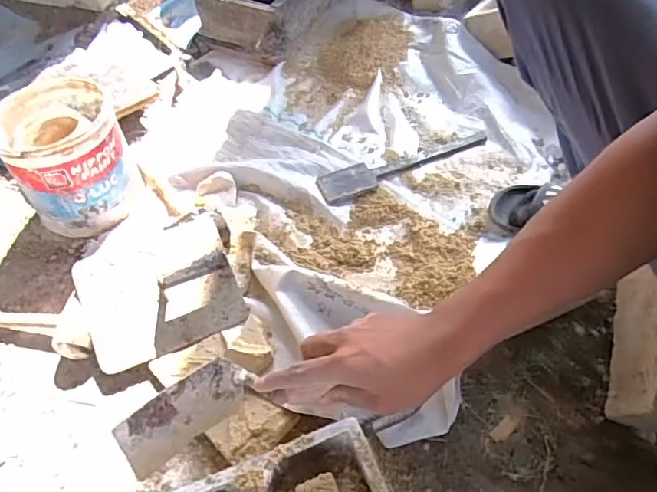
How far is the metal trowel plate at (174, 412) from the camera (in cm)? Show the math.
Edge pixels: (125, 457), (244, 369)
Real size across the line of sight ≈ 13.2 cm
Size in the image = √((244 − 125)² + (457 − 369)²) = 148 px
Focal length ≈ 520 px
Distance = focal length × real size / size in the image = 520 × 13.2 / 148 = 46.4 cm
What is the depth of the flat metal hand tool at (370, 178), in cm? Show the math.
Edge pixels: (319, 193), (486, 137)
Real size across the line of sight ≈ 31.8 cm
Size in the image = √((486 − 319)² + (193 − 137)²) = 176 px
Distance = focal length × real size / size in the image = 520 × 31.8 / 176 = 94.0 cm
